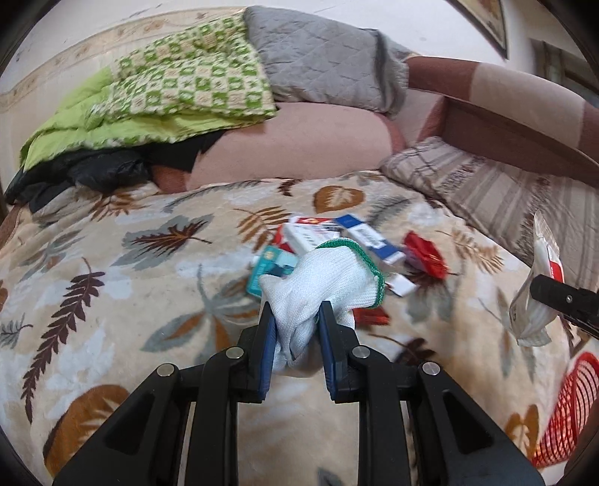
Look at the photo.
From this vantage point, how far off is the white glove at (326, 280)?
4.5 inches
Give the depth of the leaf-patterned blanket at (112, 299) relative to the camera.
7.5 inches
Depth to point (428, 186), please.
20.3 inches
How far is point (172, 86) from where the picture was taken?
14.0 inches
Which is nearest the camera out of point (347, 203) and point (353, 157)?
point (347, 203)
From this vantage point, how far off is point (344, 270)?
4.7 inches
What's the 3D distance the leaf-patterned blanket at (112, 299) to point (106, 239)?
5.9 inches
